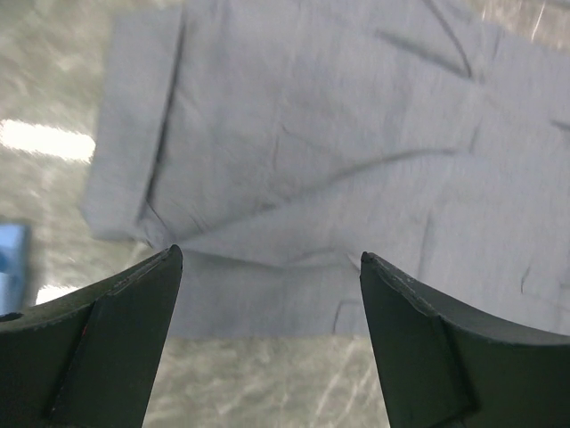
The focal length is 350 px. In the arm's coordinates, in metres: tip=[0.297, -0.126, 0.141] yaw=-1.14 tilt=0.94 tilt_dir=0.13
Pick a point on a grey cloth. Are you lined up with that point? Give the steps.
Grey cloth: at (281, 138)
Where the gripper would land if it went straight down: (214, 238)
Offset right in the image ≈ 0.055 m
Offset up in the image ≈ 0.081 m
Image right, in the arm's axes = (cos(yaw), sin(yaw)) = (cos(-1.14), sin(-1.14)) = (0.418, -0.909)
Image up, in the arm's axes = (-sin(yaw), cos(yaw)) = (0.909, 0.418)
Move = offset right × image right + offset up × image up = 0.055 × (0.418, -0.909) + 0.081 × (0.909, 0.418) = (0.097, -0.016) m
Target = tip + move = (0.297, -0.126) + (0.097, -0.016) = (0.394, -0.142) m
Length of the move = √(0.097² + (-0.016)²) = 0.098 m
Lined up (within 0.02 m)? 0.098 ≥ 0.02, so no
